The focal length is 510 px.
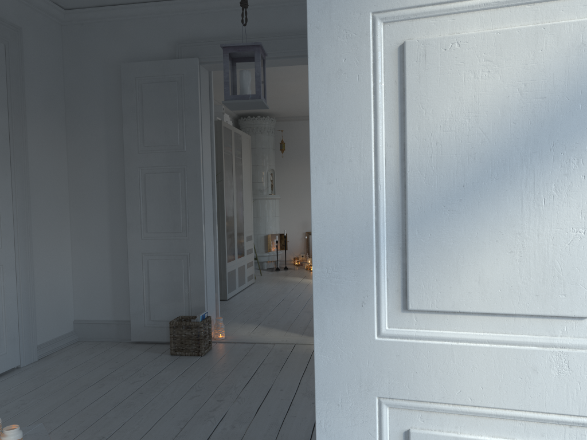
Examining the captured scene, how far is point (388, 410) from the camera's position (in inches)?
38.1

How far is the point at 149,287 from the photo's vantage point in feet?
14.0

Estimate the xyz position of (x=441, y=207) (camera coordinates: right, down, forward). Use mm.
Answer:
(265, -39, 912)

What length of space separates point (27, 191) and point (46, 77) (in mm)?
1013

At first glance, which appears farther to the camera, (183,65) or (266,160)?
(266,160)

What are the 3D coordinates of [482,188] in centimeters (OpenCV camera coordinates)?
(33, -7, 89)

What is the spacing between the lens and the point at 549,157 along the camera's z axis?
33.6 inches

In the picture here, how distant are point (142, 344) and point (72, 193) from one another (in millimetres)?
1444

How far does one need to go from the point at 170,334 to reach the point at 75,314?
111 centimetres

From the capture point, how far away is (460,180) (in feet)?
2.95

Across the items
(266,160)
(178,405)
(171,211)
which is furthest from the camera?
(266,160)

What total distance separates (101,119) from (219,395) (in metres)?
2.61

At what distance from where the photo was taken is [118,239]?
4.37 metres

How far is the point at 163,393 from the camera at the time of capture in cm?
313

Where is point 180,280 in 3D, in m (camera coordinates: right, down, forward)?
(-0.93, 0.42, 4.21)

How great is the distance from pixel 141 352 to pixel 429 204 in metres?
3.58

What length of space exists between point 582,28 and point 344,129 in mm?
421

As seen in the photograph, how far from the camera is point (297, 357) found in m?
3.82

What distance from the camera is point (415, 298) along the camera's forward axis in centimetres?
93

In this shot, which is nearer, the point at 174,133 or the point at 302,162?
the point at 174,133

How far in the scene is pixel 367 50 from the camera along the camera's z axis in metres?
0.94

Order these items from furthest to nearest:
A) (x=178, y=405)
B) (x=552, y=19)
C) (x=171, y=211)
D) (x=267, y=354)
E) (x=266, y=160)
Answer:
(x=266, y=160), (x=171, y=211), (x=267, y=354), (x=178, y=405), (x=552, y=19)

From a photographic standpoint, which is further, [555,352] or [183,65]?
[183,65]
